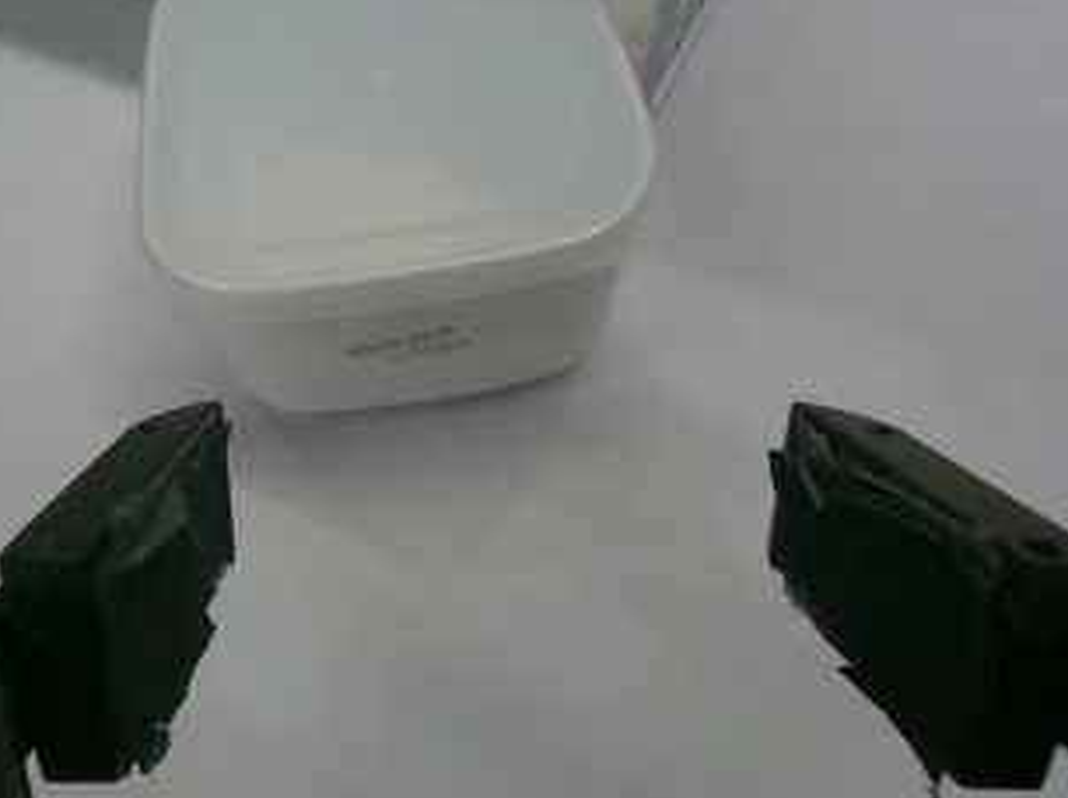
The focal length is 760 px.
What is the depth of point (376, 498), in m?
0.196
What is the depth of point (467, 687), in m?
0.173
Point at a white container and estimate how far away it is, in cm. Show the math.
Position in the image: (397, 180)
Opposite edges: (141, 199), (642, 199)
Size in pixels = 642 - 141 = 501 px
True size ≈ 10.5 cm
Distance = focal length * true size / size in pixels = 760 * 10.5 / 501 = 15.9 cm
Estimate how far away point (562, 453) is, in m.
0.198
